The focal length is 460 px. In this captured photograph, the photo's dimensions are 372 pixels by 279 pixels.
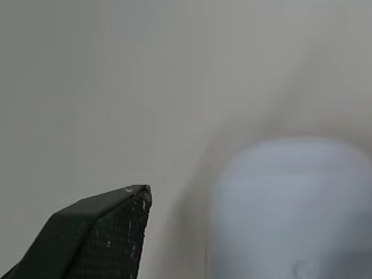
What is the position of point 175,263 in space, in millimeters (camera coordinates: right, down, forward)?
(-2, 27, 100)

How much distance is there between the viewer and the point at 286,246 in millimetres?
89

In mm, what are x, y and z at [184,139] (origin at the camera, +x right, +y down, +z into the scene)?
(0, 0, 119)

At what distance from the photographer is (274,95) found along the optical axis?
119 millimetres

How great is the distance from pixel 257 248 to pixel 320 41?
0.06 meters

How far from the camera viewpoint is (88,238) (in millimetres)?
70

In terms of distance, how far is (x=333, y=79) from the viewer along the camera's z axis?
4.61 inches

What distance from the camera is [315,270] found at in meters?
0.09

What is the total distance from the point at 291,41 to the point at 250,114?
2.6cm

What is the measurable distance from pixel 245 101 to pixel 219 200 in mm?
31

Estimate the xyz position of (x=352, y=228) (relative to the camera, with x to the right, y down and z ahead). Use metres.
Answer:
(0.034, 0.018, 0.089)

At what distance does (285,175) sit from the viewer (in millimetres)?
98

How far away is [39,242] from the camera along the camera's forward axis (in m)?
0.07

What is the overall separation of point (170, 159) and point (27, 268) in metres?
0.06

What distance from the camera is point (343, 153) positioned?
0.10 meters

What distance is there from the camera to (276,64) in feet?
0.41
